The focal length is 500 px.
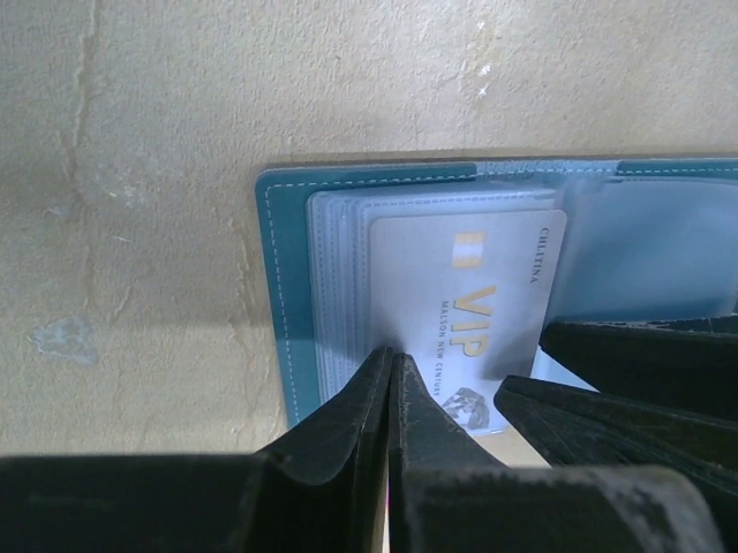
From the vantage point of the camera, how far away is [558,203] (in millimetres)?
138

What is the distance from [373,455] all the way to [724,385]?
11.1cm

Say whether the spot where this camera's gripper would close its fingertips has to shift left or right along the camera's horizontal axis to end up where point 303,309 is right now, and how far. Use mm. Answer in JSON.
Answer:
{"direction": "left", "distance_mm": 27}

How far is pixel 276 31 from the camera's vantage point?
0.374 ft

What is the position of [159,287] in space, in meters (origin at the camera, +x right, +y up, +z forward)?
(-0.058, -0.003, 0.146)

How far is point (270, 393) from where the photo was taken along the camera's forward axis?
6.82 inches

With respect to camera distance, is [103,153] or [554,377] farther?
[554,377]

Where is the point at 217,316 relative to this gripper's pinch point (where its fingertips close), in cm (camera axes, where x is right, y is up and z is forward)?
(-5.2, 1.4, 0.5)

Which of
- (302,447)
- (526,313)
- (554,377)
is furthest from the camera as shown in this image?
(554,377)

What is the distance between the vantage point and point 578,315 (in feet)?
0.53

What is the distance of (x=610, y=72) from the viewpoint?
0.13m

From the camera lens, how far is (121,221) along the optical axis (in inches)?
5.27

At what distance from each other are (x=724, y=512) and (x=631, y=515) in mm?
92

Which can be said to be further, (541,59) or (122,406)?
(122,406)

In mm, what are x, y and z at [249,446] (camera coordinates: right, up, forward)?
(-43, -63, 186)

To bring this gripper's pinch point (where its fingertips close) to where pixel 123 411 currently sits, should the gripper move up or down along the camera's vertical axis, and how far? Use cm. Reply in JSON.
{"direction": "down", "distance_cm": 1.9}

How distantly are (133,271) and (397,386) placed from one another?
0.08m

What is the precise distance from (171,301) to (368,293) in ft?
0.19

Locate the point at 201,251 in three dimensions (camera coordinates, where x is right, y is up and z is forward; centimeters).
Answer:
(-4.6, 0.7, 14.1)

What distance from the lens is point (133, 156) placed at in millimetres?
125

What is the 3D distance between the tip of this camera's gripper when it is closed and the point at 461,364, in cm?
2.4

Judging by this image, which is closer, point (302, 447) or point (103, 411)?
point (302, 447)

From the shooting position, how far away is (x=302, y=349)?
0.16 m

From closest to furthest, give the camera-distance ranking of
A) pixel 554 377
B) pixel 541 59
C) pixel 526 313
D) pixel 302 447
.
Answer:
pixel 302 447
pixel 541 59
pixel 526 313
pixel 554 377

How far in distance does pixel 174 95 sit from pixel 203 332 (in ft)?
0.23

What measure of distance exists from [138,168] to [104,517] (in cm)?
11.1

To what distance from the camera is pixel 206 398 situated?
0.560 feet
